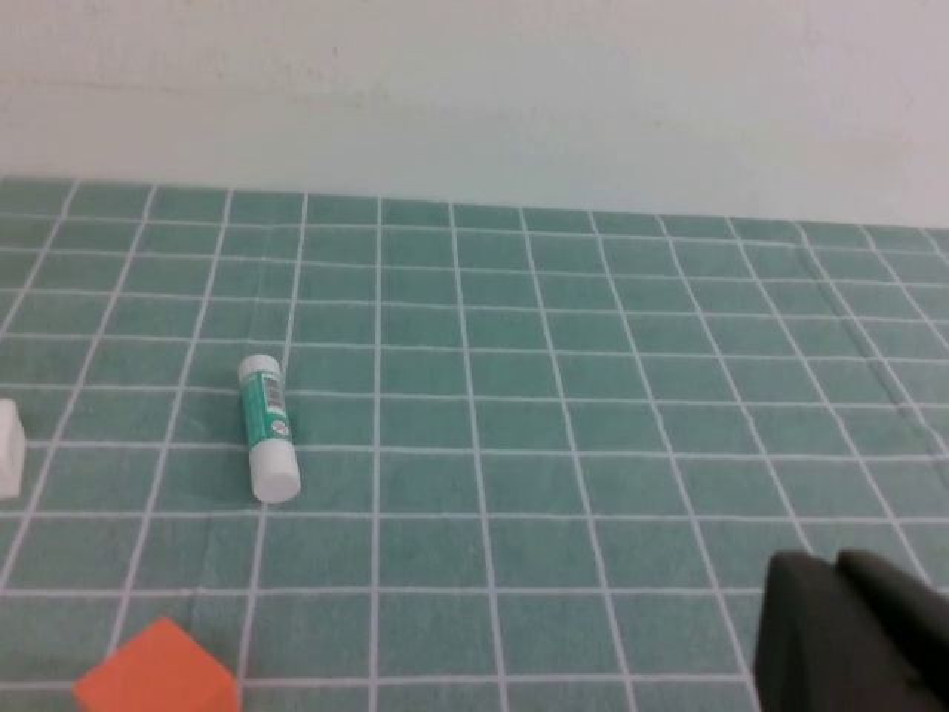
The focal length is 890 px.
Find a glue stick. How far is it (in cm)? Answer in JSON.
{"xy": [275, 473], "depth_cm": 39.3}
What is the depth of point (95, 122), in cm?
58.9
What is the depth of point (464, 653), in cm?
35.4
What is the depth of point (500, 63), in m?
0.58
